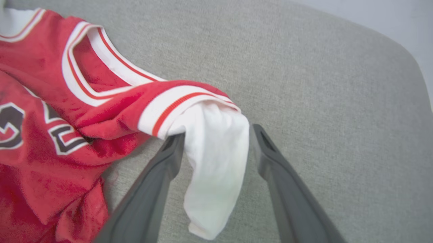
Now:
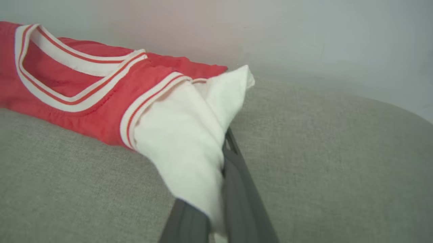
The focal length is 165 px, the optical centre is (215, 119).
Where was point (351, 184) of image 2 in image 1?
[340, 67]
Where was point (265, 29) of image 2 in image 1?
out of view
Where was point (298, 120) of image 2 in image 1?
[307, 24]
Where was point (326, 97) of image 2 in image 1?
[333, 15]
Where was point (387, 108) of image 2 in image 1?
[383, 34]
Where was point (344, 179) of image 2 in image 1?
[335, 63]
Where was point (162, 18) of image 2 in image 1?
out of view
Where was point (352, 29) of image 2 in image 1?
out of view
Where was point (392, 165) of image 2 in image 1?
[375, 66]
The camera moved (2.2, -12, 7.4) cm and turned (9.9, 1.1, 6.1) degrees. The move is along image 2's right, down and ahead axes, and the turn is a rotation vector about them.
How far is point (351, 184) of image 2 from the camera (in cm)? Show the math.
Match in image 1: (340, 67)
Lens distortion: too large to triangulate
Depth: about 16.6 cm
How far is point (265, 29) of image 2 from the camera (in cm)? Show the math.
Match in image 1: out of view, so can't triangulate
Depth: about 32.7 cm
